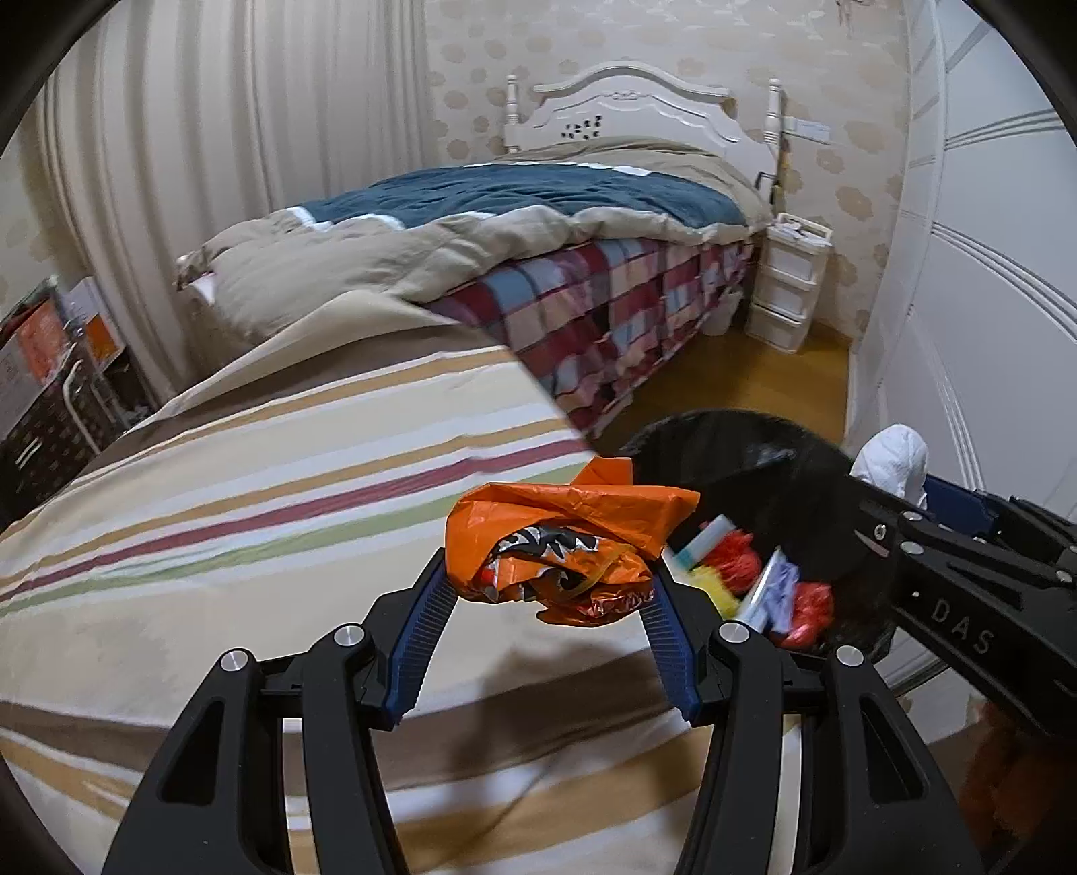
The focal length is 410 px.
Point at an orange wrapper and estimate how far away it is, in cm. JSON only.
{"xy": [573, 548], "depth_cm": 9.0}
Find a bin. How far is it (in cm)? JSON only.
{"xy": [757, 469], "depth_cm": 36.2}
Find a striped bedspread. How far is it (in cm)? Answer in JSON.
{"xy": [293, 490], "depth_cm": 20.9}
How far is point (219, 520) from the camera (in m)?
0.191
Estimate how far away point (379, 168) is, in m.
1.692
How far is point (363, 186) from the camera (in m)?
1.680
